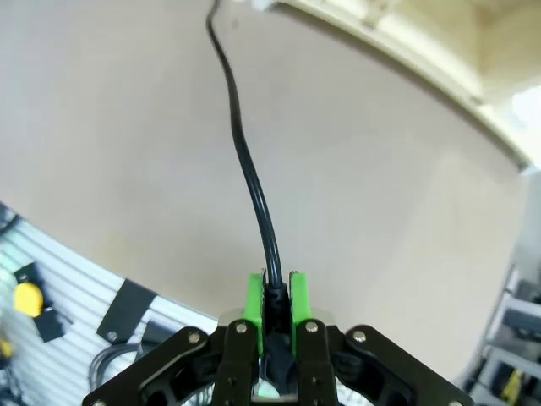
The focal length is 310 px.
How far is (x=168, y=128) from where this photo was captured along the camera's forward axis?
0.350m

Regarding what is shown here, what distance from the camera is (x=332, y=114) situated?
0.379 m

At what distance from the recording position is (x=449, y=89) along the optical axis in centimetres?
35.8

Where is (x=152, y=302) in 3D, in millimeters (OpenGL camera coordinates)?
(-200, -157, -476)

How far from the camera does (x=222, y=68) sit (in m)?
0.359

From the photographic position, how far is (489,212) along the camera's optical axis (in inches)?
16.58

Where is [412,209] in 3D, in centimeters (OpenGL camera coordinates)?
(19.7, 0.0, -39.7)

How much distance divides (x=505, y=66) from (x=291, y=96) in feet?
1.004

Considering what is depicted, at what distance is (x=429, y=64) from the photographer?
0.339 metres

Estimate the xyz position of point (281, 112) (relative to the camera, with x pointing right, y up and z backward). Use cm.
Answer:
(1.2, 12.2, -37.0)

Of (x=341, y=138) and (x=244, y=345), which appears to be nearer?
(x=244, y=345)

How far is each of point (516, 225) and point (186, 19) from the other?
0.640 metres

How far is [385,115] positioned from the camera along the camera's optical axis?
1.282ft

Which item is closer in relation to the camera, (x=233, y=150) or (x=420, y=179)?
(x=233, y=150)

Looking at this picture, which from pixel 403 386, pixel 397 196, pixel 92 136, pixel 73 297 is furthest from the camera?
pixel 73 297

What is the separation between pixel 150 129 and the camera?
347 millimetres

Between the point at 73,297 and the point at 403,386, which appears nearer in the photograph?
the point at 403,386

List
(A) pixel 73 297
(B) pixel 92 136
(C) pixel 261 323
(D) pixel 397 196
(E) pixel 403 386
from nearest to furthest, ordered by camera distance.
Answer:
(E) pixel 403 386 → (C) pixel 261 323 → (B) pixel 92 136 → (D) pixel 397 196 → (A) pixel 73 297

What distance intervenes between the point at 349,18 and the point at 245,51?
141 millimetres

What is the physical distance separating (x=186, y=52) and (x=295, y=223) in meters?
0.261

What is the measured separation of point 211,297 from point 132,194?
0.158 m

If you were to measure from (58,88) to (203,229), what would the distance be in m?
0.286

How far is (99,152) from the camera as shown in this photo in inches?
13.27
